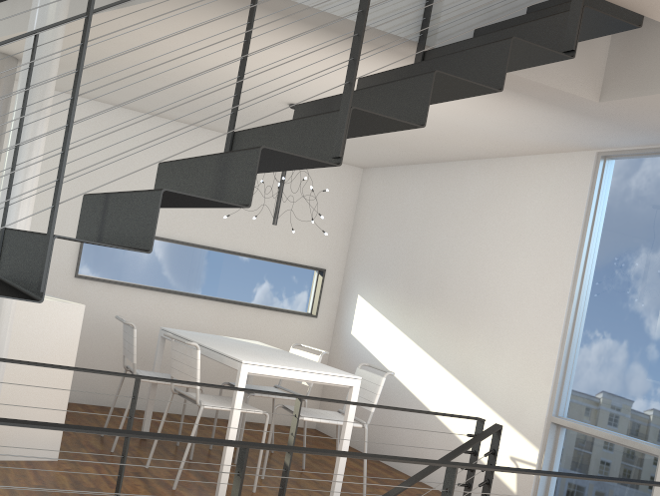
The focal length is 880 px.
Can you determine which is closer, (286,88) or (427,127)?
(286,88)

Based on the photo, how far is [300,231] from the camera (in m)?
7.17

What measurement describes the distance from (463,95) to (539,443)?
2840mm

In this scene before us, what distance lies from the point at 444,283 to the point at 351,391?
5.47 feet

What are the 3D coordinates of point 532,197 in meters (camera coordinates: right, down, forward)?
(1.23, -0.31, 5.52)

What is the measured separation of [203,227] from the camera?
678cm

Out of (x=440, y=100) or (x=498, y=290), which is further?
(x=498, y=290)

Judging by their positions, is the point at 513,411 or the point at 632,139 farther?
the point at 513,411

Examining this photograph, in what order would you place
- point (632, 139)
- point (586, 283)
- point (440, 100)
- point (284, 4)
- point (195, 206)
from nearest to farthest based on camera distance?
point (195, 206), point (440, 100), point (284, 4), point (632, 139), point (586, 283)

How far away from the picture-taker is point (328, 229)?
7287 millimetres

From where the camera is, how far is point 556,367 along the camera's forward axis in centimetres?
508

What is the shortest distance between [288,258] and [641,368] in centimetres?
319

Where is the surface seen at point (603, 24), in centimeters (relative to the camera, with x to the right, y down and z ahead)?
(88, -72, 298)

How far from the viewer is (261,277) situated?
23.4ft

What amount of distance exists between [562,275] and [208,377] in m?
2.95

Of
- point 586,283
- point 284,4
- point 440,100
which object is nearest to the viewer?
point 440,100

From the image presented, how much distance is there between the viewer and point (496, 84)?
9.00 feet

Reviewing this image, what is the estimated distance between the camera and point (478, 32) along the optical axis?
3748 millimetres

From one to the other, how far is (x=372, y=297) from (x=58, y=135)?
2648mm

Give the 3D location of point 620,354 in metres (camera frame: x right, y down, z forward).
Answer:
(1.53, 0.57, 4.78)

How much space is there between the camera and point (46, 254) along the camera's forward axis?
2.11 m

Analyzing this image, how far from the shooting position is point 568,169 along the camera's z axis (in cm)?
529

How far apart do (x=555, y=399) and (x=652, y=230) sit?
3.51 ft
